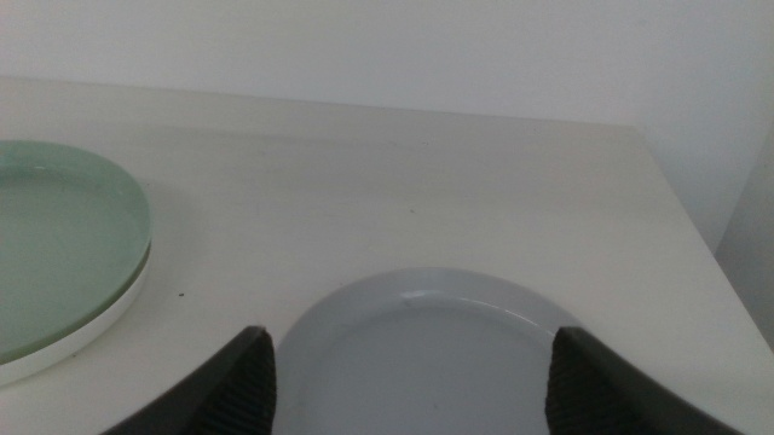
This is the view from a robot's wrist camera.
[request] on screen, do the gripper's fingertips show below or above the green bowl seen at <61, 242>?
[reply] below
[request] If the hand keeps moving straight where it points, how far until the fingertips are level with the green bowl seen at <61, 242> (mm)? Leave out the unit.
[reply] 254
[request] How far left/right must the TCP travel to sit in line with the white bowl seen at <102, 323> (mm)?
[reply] left 169
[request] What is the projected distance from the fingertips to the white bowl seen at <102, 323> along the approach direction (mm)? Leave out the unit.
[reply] 171
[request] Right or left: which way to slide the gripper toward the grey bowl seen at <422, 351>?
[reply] right
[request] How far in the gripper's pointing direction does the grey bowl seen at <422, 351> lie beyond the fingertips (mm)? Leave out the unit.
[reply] 165
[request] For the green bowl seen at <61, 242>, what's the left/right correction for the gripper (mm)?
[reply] left 236
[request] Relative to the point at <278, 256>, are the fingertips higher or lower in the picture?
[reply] lower
